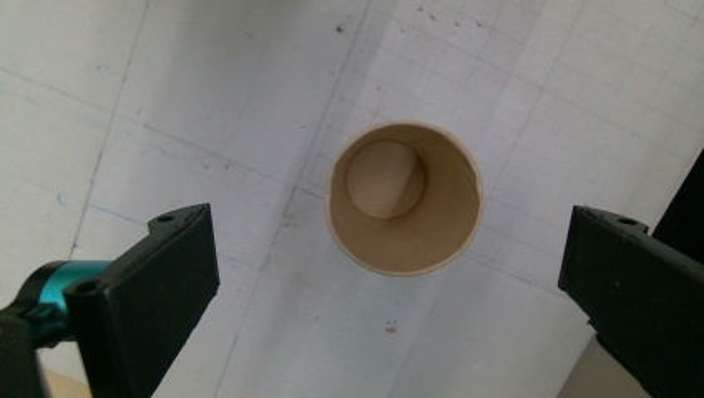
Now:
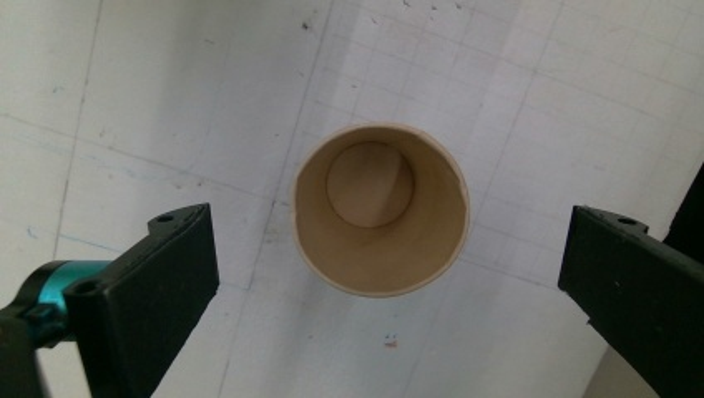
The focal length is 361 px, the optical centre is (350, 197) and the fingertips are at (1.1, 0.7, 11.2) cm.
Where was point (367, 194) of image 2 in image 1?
[382, 189]
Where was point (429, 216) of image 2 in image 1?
[441, 210]
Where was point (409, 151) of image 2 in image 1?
[426, 151]
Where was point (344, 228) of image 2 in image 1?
[359, 217]
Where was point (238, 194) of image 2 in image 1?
[262, 179]
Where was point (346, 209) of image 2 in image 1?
[361, 201]
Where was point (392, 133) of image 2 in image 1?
[418, 132]
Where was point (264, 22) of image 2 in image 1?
[302, 22]
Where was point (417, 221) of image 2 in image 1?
[428, 215]
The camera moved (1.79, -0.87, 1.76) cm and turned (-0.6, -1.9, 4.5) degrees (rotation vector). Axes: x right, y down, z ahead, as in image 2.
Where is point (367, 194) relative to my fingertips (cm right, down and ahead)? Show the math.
Match in image 1: (382, 189)
Lens distortion: small
Corrected for the turn = (382, 189) rotated by (0.6, 1.9, -4.5) degrees = (393, 182)
Parallax in x = 393 - 367 = 26 px
Pixels from centre = 393 - 350 = 43 px
Depth = (focal length × move right - pixels from centre × move ahead) / parallax = (361 × 1.79 - 43 × 1.76) / 26 = (646.19 - 75.68) / 26 = 570.51 / 26 = 21.9 cm
Right of the camera = (x - centre x) × depth / focal length = (367 - 350) × 21.9 / 361 = 1.0 cm
Down from the camera = (y - centre y) × depth / focal length = (194 - 197) × 21.9 / 361 = -0.2 cm
Offset = (right, down, depth) - fingertips = (1.0, -0.2, 21.9) - (1.1, 0.7, 11.2) = (-0.1, -0.9, 10.7) cm
Between the fingers? no
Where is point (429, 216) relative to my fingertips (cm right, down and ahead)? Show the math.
Match in image 1: (441, 210)
Lens distortion: small
Corrected for the turn = (441, 210) rotated by (0.6, 1.9, -4.5) degrees = (454, 199)
Parallax in x = 454 - 429 = 25 px
Pixels from centre = 454 - 350 = 104 px
Depth = (focal length × move right - pixels from centre × move ahead) / parallax = (361 × 1.79 - 104 × 1.76) / 25 = (646.19 - 183.04) / 25 = 463.15 / 25 = 18.5 cm
Right of the camera = (x - centre x) × depth / focal length = (429 - 350) × 18.5 / 361 = 4.0 cm
Down from the camera = (y - centre y) × depth / focal length = (216 - 197) × 18.5 / 361 = 1.0 cm
Offset = (right, down, depth) - fingertips = (4.0, 1.0, 18.5) - (1.1, 0.7, 11.2) = (2.9, 0.3, 7.3) cm
Between the fingers? no
